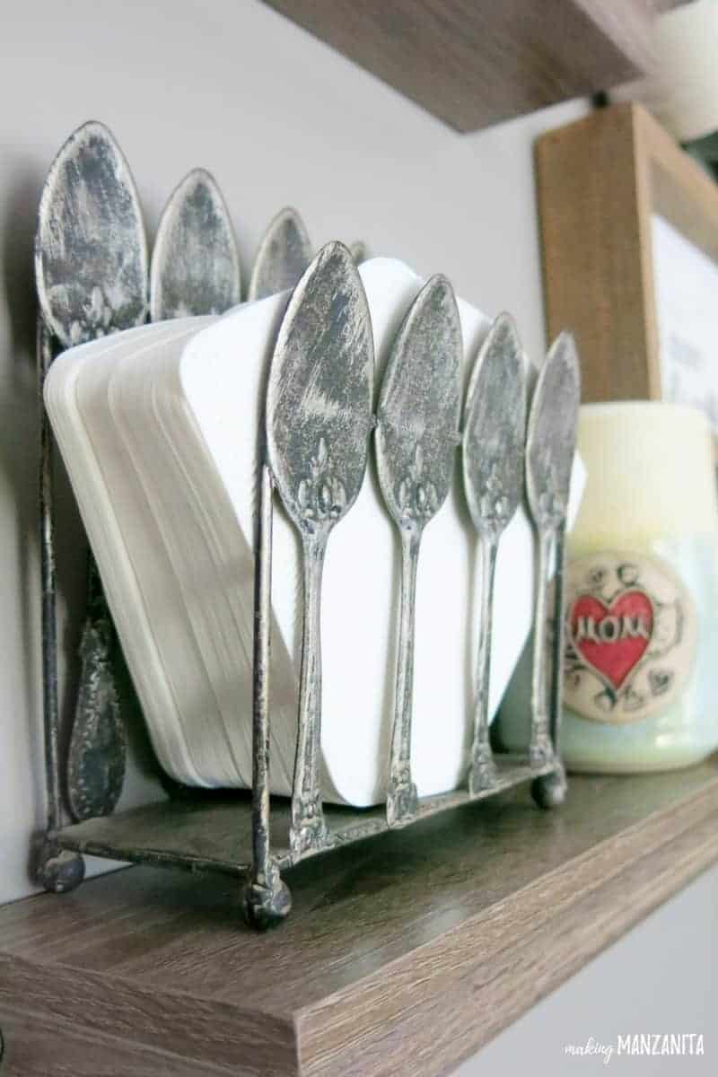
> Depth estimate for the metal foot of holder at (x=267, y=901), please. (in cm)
36.1
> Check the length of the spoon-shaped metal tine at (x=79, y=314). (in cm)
18.0
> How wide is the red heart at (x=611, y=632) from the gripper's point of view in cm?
2.7
